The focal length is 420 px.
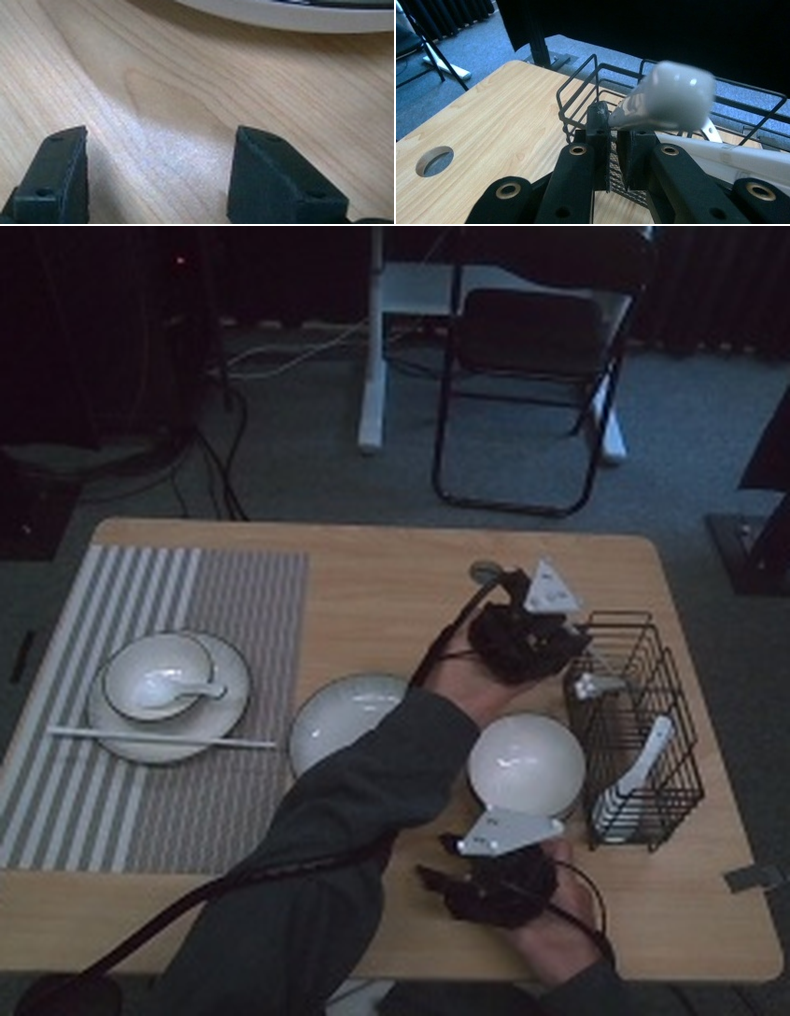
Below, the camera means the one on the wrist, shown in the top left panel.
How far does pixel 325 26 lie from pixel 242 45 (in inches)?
1.28

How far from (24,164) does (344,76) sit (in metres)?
0.101

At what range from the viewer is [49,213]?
67 millimetres

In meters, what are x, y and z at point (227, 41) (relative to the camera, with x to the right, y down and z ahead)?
(0.009, -0.023, 0.147)

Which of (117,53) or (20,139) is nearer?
(20,139)

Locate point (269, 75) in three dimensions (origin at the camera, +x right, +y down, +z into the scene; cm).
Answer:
(2.2, -1.1, 14.0)

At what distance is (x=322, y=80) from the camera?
14.2 centimetres

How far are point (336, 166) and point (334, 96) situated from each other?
0.025m

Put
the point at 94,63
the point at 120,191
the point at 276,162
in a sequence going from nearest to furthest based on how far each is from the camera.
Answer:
the point at 276,162
the point at 120,191
the point at 94,63

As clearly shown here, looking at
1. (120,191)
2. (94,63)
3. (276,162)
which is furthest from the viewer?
(94,63)

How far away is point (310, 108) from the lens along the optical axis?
0.135m

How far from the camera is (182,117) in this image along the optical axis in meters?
0.127

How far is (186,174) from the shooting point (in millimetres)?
116

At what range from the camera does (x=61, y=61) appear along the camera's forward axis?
134mm

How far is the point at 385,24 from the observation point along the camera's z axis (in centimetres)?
12.0

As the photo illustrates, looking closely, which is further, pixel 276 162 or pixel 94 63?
pixel 94 63

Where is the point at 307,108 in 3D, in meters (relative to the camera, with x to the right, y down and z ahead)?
(0.032, -0.001, 0.135)

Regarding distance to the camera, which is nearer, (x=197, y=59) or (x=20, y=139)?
(x=20, y=139)

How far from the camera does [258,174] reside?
8.2 centimetres

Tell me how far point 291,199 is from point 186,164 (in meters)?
0.051

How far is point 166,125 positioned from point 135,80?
0.063ft

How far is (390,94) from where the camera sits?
0.141 meters
